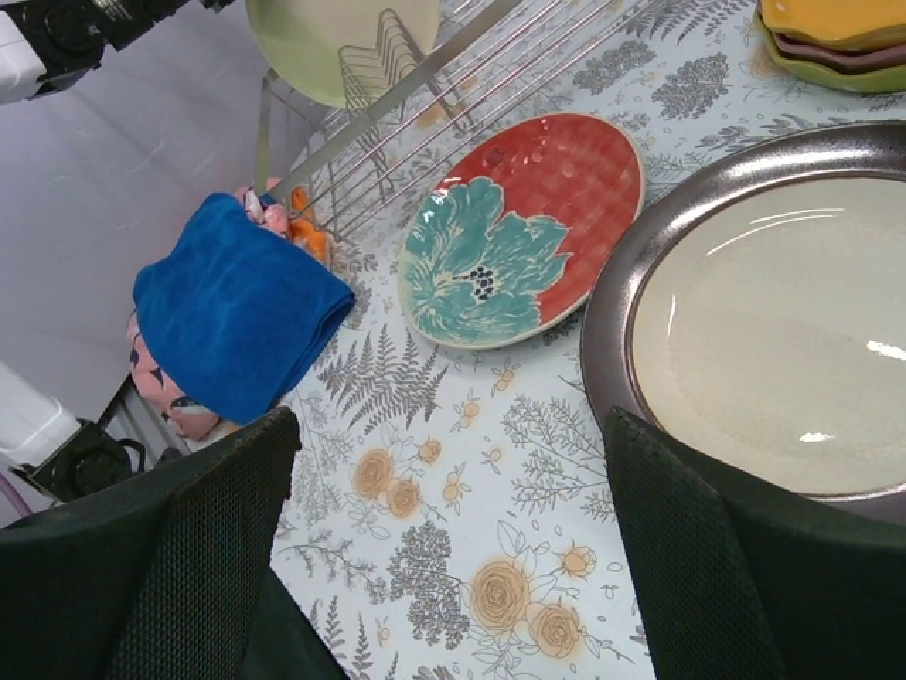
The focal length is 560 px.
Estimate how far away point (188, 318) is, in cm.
58.6
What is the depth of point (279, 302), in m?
0.540
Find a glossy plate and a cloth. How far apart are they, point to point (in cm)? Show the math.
Glossy plate: pixel (507, 247), depth ≈ 44.6 cm
Cloth: pixel (237, 312), depth ≈ 54.7 cm
Offset in the image plane ≈ 26.1 cm
Depth offset = 54.7 − 44.6 = 10.1 cm
Distance = √(offset in the image plane² + depth offset²) = √(26.1² + 10.1²) = 28.0 cm
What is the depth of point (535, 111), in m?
0.519
